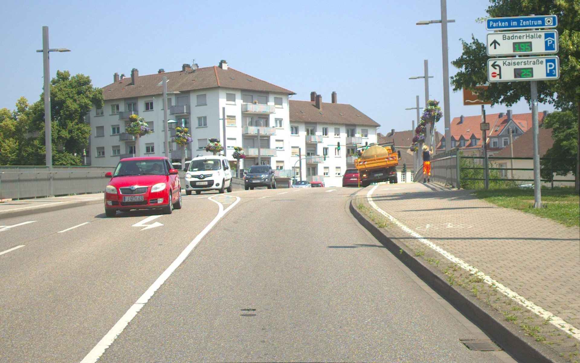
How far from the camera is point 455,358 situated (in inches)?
322

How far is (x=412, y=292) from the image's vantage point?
11.9 metres

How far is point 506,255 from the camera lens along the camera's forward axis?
14054 mm

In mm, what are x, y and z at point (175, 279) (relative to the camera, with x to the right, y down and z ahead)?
(-1411, 1265, 13033)

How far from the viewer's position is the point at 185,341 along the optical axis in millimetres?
8771

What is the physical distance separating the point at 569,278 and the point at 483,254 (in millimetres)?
2831

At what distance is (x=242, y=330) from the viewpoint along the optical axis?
9191 millimetres

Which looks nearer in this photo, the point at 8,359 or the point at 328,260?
the point at 8,359

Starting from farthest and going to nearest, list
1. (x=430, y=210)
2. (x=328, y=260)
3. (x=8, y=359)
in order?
(x=430, y=210)
(x=328, y=260)
(x=8, y=359)

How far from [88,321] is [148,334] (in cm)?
94

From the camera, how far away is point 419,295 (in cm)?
1165

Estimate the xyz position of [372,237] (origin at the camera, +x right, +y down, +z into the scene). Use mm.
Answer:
(1557, 1083, 19110)

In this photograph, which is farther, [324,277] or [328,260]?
[328,260]

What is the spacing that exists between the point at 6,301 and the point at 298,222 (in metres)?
11.9

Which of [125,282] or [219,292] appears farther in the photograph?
[125,282]

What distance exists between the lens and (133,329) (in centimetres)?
949

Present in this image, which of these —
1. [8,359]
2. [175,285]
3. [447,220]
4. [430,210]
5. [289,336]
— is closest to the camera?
[8,359]

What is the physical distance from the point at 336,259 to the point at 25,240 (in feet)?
23.0

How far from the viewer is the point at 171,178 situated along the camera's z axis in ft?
86.5

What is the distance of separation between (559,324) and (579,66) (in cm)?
1771

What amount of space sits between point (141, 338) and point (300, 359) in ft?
5.46

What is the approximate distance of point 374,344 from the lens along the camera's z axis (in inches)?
342

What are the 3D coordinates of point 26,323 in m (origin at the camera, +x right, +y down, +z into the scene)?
(-2.46, 1.36, 9.76)
